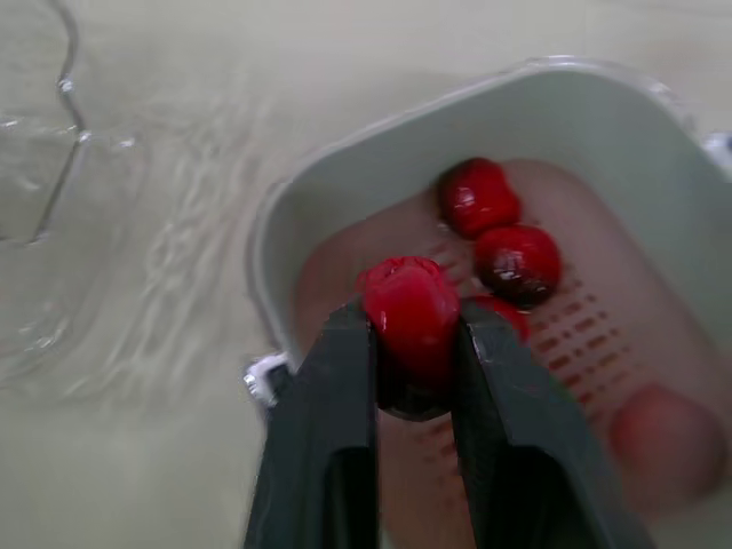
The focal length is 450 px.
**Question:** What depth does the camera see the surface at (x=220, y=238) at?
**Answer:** 20.5 centimetres

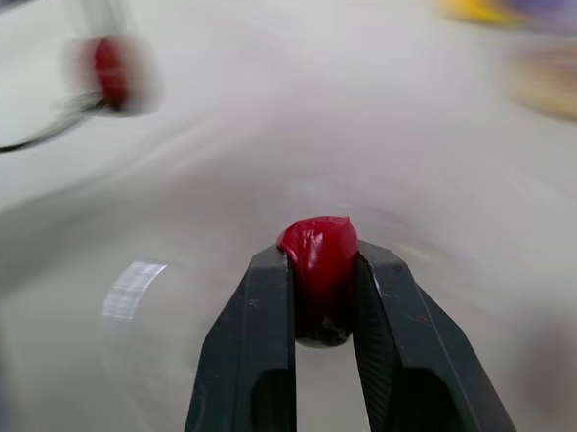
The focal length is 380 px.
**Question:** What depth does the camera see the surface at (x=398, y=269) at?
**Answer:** 7.6 centimetres

